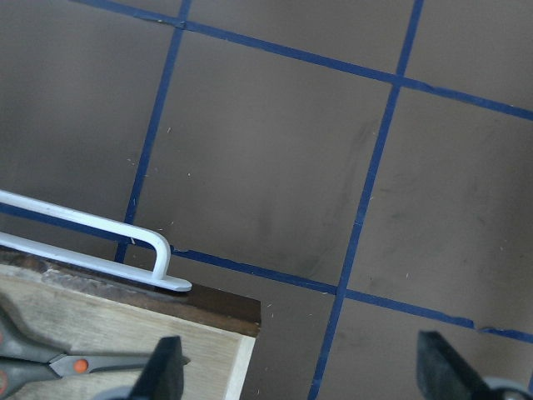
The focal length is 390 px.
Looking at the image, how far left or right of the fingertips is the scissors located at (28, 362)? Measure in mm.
left 197
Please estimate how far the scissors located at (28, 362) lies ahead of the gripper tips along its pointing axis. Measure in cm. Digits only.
12.6
